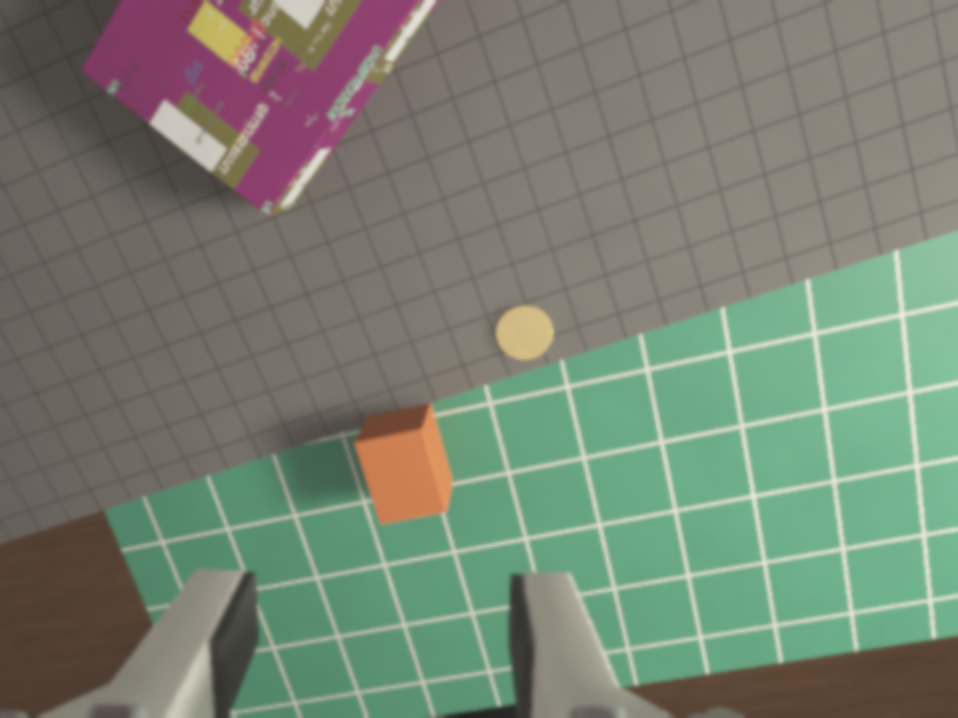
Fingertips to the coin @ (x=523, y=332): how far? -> 21.0cm.
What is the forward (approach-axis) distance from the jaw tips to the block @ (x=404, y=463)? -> 18.5cm.
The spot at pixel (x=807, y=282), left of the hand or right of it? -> Right.
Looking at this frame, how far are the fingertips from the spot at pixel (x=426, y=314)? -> 21.1cm.
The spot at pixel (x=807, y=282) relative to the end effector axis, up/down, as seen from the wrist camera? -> 2.7cm up.
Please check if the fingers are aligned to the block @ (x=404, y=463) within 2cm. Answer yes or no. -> No.
